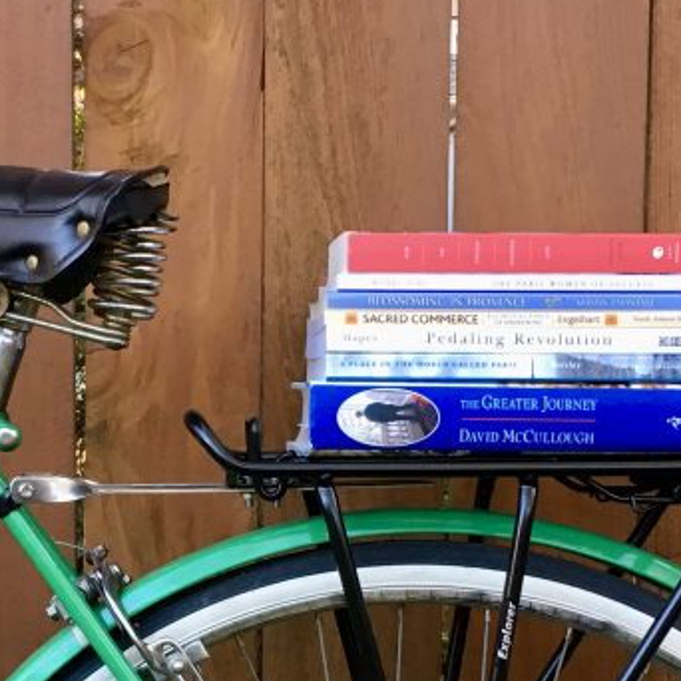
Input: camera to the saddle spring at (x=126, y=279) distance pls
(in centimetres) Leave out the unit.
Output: 94.0
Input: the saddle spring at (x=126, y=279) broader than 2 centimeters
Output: Yes.
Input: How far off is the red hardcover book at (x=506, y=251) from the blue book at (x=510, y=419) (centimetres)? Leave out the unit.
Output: 10.0
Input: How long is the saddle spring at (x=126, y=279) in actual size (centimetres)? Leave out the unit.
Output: 7.9
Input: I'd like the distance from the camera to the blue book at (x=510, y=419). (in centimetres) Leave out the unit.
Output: 93.0
